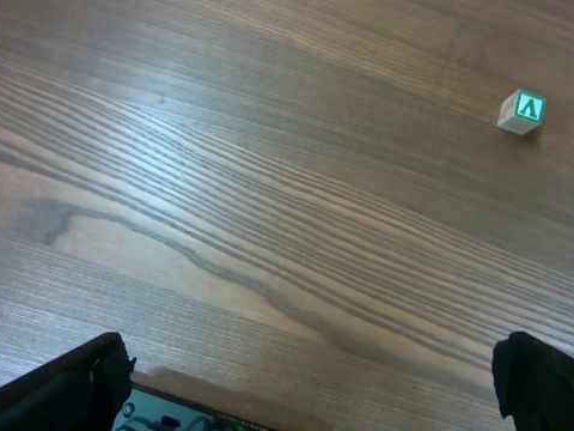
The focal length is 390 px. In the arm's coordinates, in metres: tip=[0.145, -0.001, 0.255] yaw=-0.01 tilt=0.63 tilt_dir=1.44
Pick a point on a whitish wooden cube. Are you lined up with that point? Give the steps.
Whitish wooden cube: at (523, 109)
Spot straight below the gripper: (291, 302)
Offset right in the picture ≈ 0.219 m
Offset up in the picture ≈ 0.183 m
Picture right, in the arm's axes = (cos(yaw), sin(yaw)) = (cos(-0.01), sin(-0.01)) = (1.000, -0.010)
Picture up, in the arm's axes = (-sin(yaw), cos(yaw)) = (0.010, 1.000)
Move = offset right * picture right + offset up * picture up = 0.219 * (1.000, -0.010) + 0.183 * (0.010, 1.000) = (0.221, 0.181) m
Goal = tip + move = (0.145, -0.001) + (0.221, 0.181) = (0.366, 0.180) m
Distance to move = sqrt(0.221^2 + 0.181^2) = 0.286 m
Lined up (within 0.02 m)? 0.286 >= 0.02, so no
